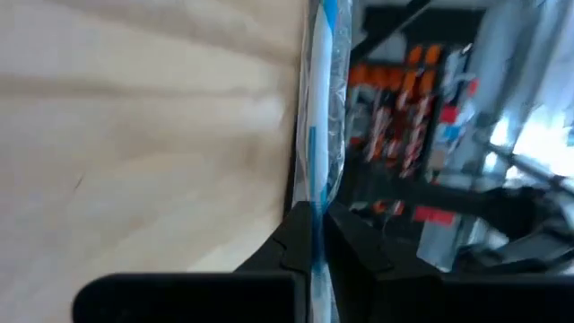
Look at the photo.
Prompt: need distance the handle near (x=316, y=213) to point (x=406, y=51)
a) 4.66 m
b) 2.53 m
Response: b

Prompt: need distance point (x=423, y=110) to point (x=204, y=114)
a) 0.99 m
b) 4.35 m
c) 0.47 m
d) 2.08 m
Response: d

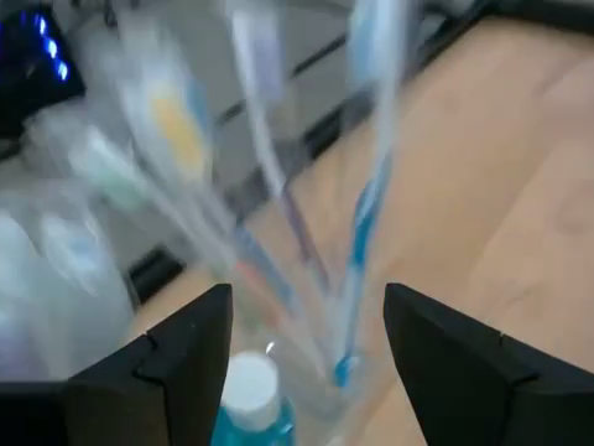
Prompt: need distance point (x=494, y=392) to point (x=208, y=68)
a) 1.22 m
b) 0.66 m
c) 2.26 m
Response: c

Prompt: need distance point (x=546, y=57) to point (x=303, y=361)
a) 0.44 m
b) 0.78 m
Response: a

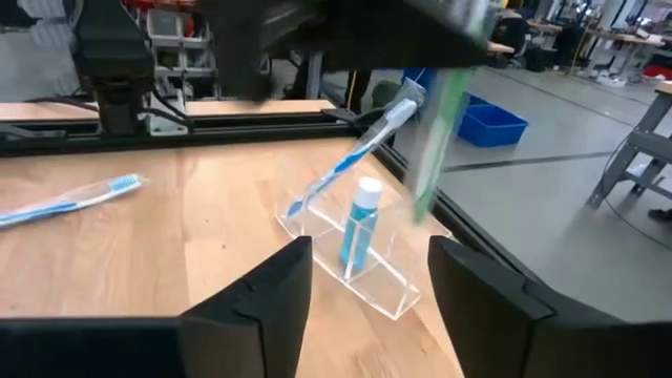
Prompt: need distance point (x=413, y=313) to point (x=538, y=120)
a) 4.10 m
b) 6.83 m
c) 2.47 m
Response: a

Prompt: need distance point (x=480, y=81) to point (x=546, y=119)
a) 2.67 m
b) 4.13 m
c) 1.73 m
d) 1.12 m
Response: d

